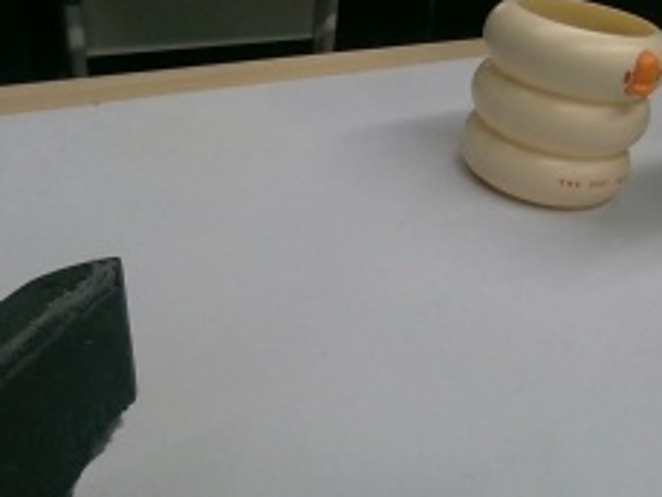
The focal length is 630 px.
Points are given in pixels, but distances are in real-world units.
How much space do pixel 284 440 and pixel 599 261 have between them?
7.66 inches

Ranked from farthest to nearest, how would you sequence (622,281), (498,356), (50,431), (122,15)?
1. (122,15)
2. (622,281)
3. (498,356)
4. (50,431)

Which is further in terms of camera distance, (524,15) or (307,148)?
(307,148)

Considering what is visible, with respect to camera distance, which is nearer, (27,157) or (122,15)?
(27,157)

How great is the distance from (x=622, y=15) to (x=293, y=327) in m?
0.26

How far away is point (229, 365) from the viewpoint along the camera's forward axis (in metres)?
0.23

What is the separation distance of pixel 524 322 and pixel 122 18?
1.61 metres

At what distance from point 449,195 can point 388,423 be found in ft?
0.57

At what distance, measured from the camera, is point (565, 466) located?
20.4 centimetres

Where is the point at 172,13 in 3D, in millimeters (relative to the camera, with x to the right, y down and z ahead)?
(-417, -624, 1678)

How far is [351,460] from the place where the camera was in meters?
0.20

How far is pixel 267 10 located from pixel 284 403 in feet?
5.81

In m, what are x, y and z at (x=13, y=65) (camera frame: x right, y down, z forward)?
(-0.651, -0.379, 1.328)

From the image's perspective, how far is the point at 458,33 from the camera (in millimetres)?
1738

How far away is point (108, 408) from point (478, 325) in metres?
0.20

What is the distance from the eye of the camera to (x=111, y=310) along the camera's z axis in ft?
0.27

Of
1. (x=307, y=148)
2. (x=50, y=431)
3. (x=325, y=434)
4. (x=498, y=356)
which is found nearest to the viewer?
(x=50, y=431)

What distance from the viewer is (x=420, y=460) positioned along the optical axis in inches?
7.90

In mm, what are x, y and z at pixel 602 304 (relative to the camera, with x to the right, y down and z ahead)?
(126, 26, 280)

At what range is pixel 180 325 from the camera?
0.24 meters

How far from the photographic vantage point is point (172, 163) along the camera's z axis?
346mm

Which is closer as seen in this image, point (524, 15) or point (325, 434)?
point (325, 434)

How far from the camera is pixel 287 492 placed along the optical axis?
18.7 centimetres
